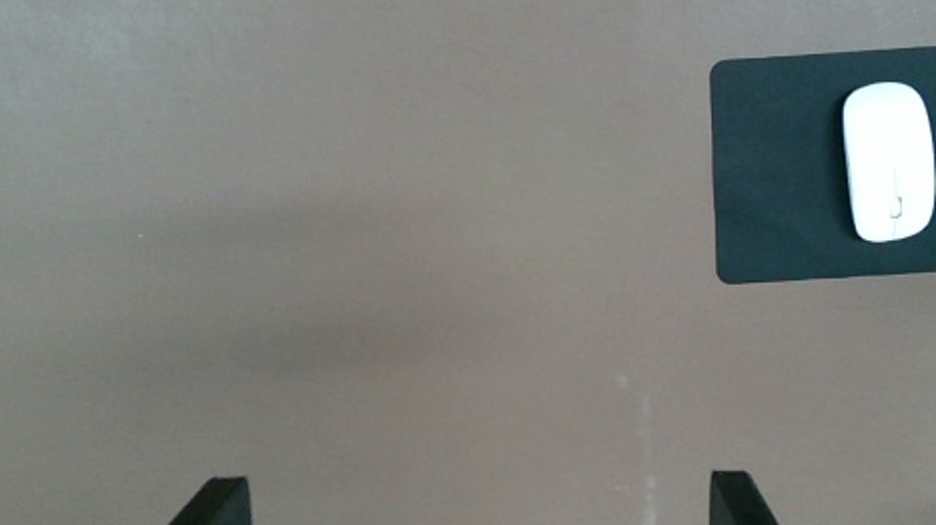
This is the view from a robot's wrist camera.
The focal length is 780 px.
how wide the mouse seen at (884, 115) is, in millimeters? 60
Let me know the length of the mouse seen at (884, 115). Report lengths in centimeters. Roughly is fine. 11
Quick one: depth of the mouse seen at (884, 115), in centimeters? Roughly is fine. 53
